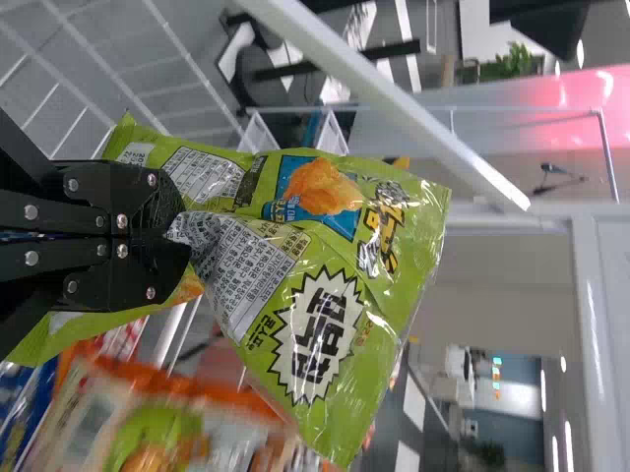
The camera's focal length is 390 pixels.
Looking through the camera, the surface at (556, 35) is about 1404 mm away.
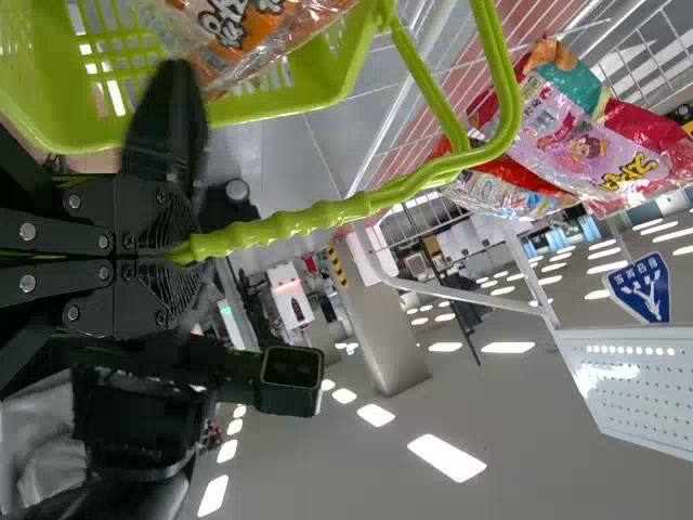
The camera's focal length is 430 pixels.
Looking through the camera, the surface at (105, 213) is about 129 mm away.
